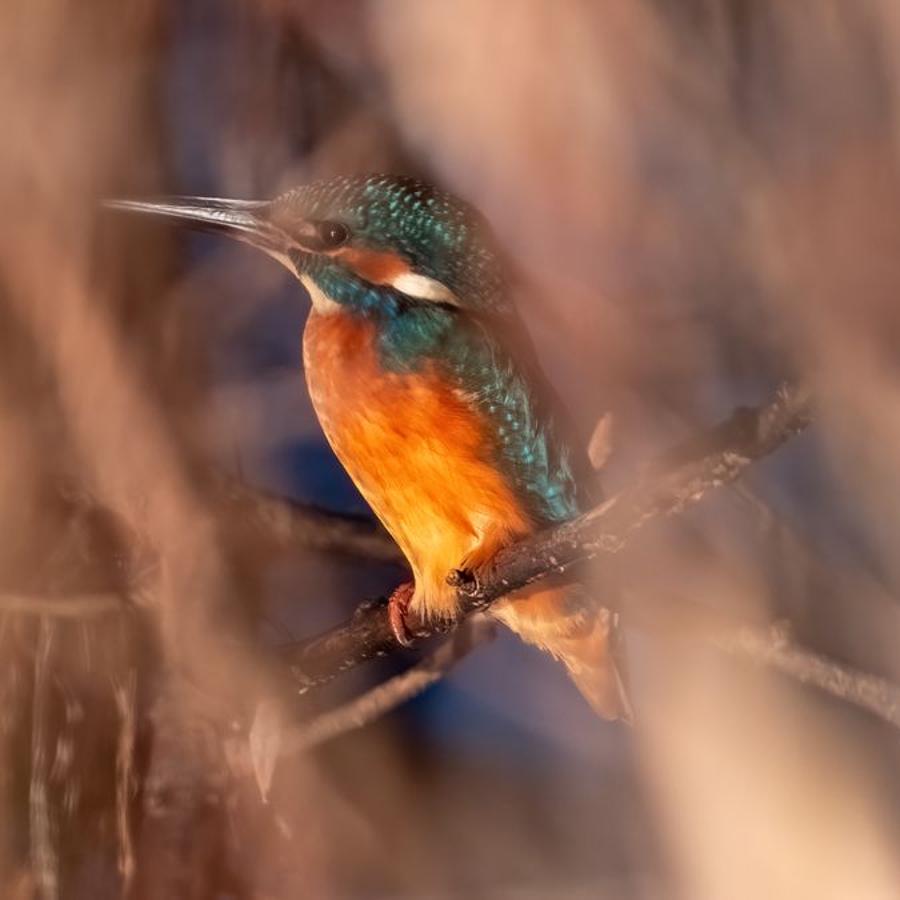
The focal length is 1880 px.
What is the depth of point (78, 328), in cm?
43.4
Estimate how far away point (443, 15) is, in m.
0.434
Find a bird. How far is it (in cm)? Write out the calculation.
Pixel: (430, 396)
Endpoints: (310, 184), (608, 718)
Apparent size = √((608 - 310)² + (718 - 184)²) = 612 px
Real size ≈ 13.6 cm
Depth = focal length · real size / apparent size = 1880 · 13.6 / 612 = 41.8 cm
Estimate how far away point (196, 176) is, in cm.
44.9
